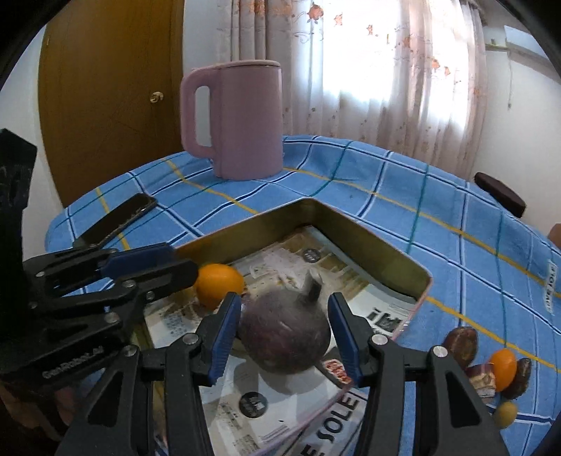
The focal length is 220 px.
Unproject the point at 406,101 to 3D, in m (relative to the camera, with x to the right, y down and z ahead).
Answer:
(0.727, -0.825, 0.910)

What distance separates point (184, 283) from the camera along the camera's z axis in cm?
12.1

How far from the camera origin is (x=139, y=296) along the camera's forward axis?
86 millimetres

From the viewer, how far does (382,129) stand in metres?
1.104

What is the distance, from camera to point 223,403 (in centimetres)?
10.6

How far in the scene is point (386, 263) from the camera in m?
0.168

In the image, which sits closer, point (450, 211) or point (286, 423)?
point (286, 423)

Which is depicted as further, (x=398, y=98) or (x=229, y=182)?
(x=398, y=98)

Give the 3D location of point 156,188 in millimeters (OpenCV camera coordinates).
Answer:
(-229, -96, 334)

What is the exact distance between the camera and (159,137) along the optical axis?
0.799 m

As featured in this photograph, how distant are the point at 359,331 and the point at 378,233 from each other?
195 millimetres

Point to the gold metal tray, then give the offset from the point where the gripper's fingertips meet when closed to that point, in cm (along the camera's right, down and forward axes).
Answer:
(368,242), offset (7.4, -3.6, 5.0)

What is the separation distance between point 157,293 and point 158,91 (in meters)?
1.025

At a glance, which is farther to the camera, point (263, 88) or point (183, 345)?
point (263, 88)

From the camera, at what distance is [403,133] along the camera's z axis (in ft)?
3.396

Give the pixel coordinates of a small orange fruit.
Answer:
[503,365]

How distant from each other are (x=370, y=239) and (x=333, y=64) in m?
1.057

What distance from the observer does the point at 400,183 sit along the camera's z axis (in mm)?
303

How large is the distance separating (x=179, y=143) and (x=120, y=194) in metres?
0.729
